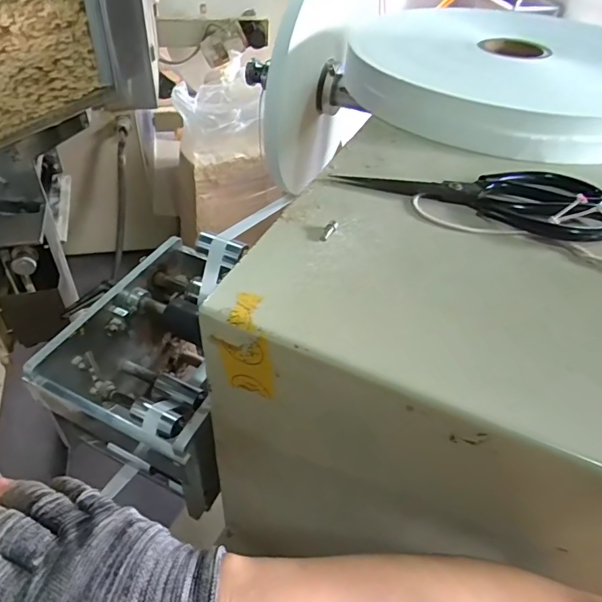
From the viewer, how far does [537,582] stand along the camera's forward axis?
0.951 feet

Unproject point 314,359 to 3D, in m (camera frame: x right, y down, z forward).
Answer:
(0.008, 0.039, 0.309)

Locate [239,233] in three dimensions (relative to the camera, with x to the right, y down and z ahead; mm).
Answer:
(-99, -107, 728)

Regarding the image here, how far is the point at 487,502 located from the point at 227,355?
212 mm

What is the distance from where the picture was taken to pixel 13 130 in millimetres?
1030

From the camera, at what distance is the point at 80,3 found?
909 mm

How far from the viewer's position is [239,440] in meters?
0.432

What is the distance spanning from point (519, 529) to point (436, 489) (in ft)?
0.195

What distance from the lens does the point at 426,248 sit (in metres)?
0.397

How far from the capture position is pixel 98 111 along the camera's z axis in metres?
1.757

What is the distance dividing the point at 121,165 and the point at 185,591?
6.102ft

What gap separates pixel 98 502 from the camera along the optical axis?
27.6 centimetres

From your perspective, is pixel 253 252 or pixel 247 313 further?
pixel 253 252

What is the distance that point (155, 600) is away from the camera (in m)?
0.220

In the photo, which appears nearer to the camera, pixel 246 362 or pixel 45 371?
pixel 246 362

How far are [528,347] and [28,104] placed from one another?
1.123 meters

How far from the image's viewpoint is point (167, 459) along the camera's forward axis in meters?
0.549

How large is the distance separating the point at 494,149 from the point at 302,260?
0.930ft

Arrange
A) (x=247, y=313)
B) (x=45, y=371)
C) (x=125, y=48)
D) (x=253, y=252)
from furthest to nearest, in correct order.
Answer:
(x=125, y=48)
(x=45, y=371)
(x=253, y=252)
(x=247, y=313)

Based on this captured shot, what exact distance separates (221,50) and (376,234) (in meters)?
2.192

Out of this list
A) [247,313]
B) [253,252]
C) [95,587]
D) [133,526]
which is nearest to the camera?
[95,587]

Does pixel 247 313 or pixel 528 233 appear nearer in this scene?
pixel 247 313

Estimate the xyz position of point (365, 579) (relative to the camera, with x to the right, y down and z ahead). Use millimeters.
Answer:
(36, 158, 259)
